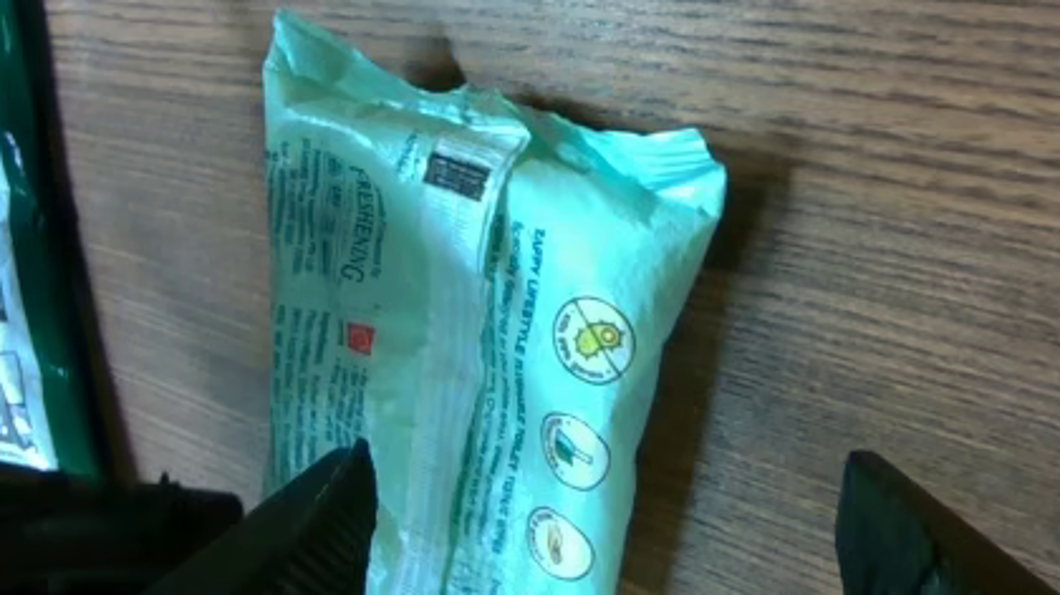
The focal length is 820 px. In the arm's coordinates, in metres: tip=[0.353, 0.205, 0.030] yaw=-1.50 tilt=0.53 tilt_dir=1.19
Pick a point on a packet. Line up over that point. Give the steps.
Packet: at (493, 230)
Where the gripper would land: (729, 360)
Error right in the image ~ -0.026 m
Error up in the image ~ 0.024 m
Image right, in the arm's axes = (cos(yaw), sin(yaw)) = (cos(-1.50), sin(-1.50)) = (0.071, -0.997)
Image up, in the arm's axes = (-sin(yaw), cos(yaw)) = (0.997, 0.071)
Move = error right * image right + error up * image up = -0.026 * (0.071, -0.997) + 0.024 * (0.997, 0.071) = (0.022, 0.028) m
New position = tip + move = (0.353, 0.205) + (0.022, 0.028) = (0.375, 0.233) m
Length of the move = sqrt(0.022**2 + 0.028**2) = 0.036 m
Already lined up (within 0.02 m)? 0.036 >= 0.02, so no
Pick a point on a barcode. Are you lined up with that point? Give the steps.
Barcode: at (453, 175)
Where the gripper would land: (729, 360)
Error right in the image ~ -0.033 m
Error up in the image ~ 0.031 m
Image right, in the arm's axes = (cos(yaw), sin(yaw)) = (cos(-1.50), sin(-1.50)) = (0.071, -0.997)
Image up, in the arm's axes = (-sin(yaw), cos(yaw)) = (0.997, 0.071)
Move = error right * image right + error up * image up = -0.033 * (0.071, -0.997) + 0.031 * (0.997, 0.071) = (0.029, 0.035) m
New position = tip + move = (0.353, 0.205) + (0.029, 0.035) = (0.382, 0.240) m
Length of the move = sqrt(0.029**2 + 0.035**2) = 0.045 m
Lined up (within 0.02 m)? 0.045 >= 0.02, so no
